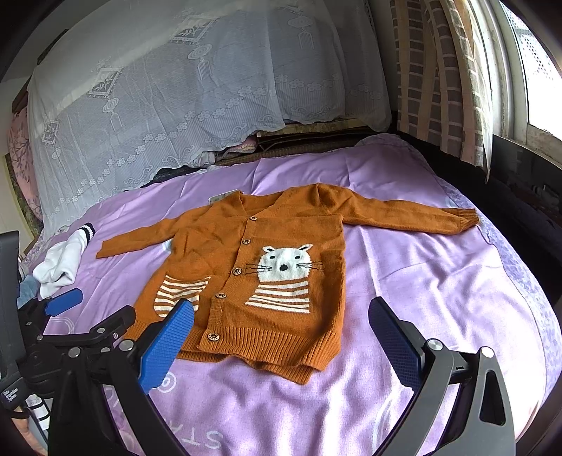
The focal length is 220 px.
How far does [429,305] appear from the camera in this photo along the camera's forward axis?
0.203 m

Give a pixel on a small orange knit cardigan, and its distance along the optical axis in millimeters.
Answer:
(267, 253), 316 millimeters

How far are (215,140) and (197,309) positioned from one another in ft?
2.274

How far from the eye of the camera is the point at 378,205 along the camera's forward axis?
1.310 ft

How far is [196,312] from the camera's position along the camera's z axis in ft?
0.811

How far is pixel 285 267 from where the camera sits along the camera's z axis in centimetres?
28.6

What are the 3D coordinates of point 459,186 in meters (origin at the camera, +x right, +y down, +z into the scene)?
(0.463, -0.135, 0.411)

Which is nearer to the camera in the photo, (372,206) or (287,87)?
(372,206)

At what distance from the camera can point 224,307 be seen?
0.756 ft

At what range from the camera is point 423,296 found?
0.709 feet

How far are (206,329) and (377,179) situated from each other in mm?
484

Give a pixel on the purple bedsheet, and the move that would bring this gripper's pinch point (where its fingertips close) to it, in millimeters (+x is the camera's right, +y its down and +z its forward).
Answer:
(422, 281), offset (180, 19, 105)

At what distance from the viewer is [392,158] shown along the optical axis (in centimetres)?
54.1

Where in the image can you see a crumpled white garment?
[63,261]

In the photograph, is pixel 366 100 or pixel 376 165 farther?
pixel 366 100

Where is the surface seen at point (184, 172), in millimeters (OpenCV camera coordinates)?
(-412, -281, 824)

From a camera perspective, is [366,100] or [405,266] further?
[366,100]

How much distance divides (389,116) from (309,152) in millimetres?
369

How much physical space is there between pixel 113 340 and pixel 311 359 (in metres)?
0.164

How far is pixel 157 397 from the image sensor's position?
0.156m
